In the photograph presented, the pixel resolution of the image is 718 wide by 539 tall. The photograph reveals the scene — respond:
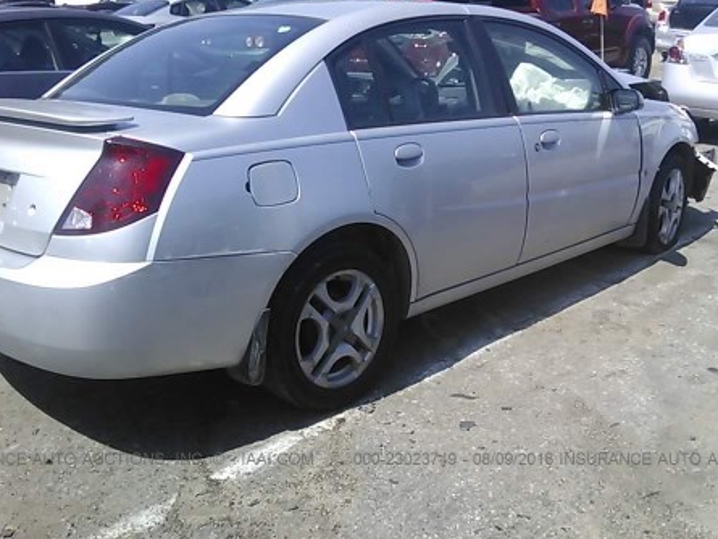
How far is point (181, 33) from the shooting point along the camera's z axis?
4.21 metres

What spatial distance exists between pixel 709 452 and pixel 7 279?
2.74 m

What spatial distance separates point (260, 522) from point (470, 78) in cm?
234

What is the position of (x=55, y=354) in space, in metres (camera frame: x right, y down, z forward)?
(-1.08, 0.30, 3.12)

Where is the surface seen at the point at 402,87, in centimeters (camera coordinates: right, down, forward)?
(19, -80, 391)

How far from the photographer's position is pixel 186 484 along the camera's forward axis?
10.6ft

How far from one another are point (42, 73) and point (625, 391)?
4.97m

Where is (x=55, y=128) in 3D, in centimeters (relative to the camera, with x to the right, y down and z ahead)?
(-111, -52, 320)

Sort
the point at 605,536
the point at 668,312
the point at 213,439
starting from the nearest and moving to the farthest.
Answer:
the point at 605,536, the point at 213,439, the point at 668,312

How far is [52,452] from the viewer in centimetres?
345

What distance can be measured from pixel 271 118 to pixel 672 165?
328 centimetres

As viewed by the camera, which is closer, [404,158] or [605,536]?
[605,536]

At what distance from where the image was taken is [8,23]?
6.63m

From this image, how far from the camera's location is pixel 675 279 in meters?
5.41

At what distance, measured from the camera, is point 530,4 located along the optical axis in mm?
11947

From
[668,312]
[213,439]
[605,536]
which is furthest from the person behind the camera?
[668,312]

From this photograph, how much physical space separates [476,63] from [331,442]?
1991 mm

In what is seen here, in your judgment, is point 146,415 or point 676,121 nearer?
point 146,415

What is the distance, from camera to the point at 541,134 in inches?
176

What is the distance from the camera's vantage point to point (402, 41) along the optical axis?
4014mm

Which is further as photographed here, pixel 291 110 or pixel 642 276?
pixel 642 276

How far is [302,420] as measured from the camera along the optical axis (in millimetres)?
3695

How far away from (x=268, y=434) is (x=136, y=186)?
1.18m
